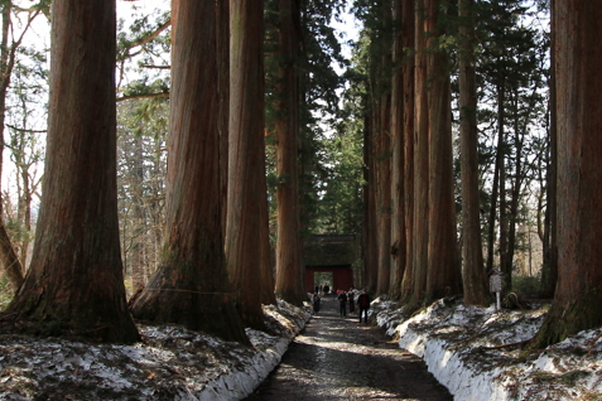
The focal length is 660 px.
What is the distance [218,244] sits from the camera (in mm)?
10481

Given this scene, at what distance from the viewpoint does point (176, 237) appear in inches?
399

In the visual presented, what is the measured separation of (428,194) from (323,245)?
1598 inches

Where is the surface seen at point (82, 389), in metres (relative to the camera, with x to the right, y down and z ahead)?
(-1.65, 1.44, 5.22)

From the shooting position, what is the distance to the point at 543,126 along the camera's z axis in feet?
96.9

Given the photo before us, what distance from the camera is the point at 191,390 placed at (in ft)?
21.3

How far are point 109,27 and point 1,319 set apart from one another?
346cm

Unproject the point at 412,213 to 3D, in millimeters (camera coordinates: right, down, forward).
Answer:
(3893, 461, 22730)

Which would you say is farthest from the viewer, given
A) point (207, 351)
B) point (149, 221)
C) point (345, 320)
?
point (149, 221)

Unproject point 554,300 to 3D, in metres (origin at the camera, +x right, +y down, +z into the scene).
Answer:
(3.00, 1.18, 7.58)

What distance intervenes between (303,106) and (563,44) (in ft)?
63.0

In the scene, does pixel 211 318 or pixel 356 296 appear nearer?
pixel 211 318

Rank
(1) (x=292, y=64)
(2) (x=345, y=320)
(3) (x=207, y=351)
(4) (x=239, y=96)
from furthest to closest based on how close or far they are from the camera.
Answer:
(2) (x=345, y=320)
(1) (x=292, y=64)
(4) (x=239, y=96)
(3) (x=207, y=351)

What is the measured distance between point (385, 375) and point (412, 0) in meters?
13.2

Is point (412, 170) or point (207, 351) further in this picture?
point (412, 170)

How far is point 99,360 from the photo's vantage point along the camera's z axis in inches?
238

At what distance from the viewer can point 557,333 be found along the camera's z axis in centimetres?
723

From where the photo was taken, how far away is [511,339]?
28.8 ft

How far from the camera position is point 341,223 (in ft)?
193

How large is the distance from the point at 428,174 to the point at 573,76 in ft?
35.0

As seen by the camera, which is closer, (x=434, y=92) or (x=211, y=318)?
(x=211, y=318)

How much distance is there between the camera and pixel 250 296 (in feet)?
44.9

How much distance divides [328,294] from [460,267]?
161ft
